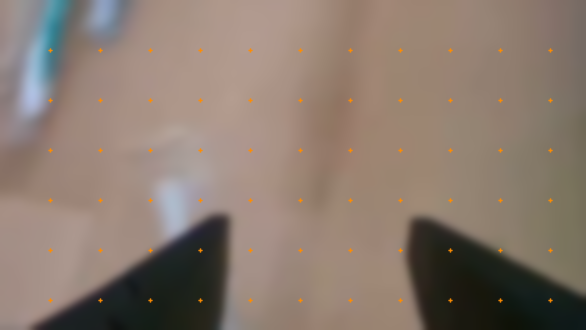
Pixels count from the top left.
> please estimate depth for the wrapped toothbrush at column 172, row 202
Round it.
8 in
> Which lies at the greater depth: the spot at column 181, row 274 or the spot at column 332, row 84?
the spot at column 332, row 84
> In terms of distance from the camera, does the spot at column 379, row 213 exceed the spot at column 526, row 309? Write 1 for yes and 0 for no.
1
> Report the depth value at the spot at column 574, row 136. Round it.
9 in
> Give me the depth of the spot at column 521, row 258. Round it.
8 in
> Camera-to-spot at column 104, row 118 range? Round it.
9 in
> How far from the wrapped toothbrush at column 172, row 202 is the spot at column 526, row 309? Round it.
6 in
